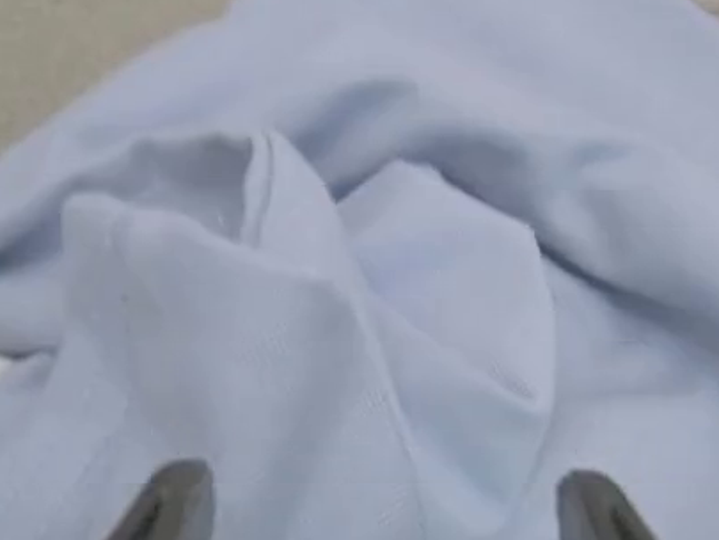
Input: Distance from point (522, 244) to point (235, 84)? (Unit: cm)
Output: 9.1 cm.
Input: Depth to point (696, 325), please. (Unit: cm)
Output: 19.7 cm.
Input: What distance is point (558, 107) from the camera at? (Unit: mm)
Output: 235 mm.
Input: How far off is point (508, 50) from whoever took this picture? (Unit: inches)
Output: 10.6 in.
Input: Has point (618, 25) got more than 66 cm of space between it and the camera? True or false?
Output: False.
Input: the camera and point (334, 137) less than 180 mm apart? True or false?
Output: False.
